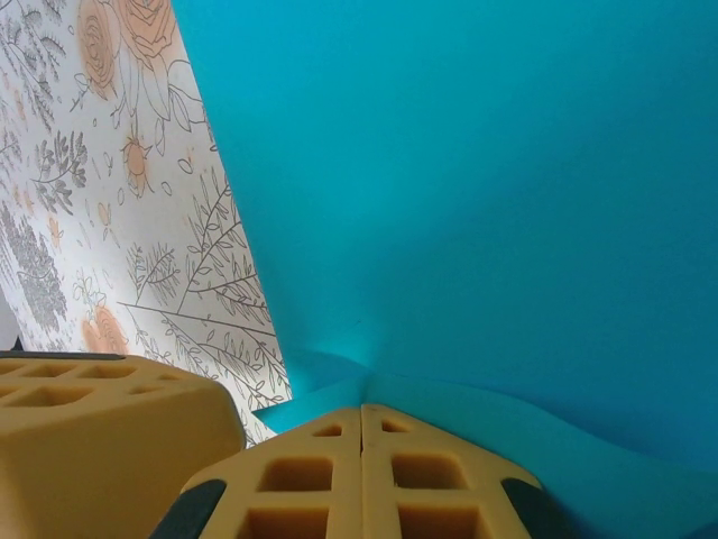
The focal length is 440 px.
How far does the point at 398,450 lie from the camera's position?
7.2 centimetres

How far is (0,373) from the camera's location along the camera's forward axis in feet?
0.314

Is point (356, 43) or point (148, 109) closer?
point (356, 43)

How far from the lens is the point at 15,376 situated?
86mm

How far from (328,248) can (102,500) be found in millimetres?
55

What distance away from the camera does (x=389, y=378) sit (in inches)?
3.38

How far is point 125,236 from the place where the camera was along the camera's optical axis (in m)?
0.167

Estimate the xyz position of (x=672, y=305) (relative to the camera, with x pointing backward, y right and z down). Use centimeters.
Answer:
(-4.8, 3.5, 0.4)

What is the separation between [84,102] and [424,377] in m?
0.158

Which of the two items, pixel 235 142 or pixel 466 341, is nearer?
pixel 466 341

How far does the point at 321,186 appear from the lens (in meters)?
0.084

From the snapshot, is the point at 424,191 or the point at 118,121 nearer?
the point at 424,191

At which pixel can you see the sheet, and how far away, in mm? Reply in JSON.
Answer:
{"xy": [471, 191], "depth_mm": 62}

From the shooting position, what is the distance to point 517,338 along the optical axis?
0.208 feet

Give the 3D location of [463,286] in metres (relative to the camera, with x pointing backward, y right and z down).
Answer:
(-0.068, 0.016, 0.003)

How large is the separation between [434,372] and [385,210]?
0.029 metres

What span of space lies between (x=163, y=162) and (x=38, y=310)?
30.5 cm

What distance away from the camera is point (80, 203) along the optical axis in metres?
0.195
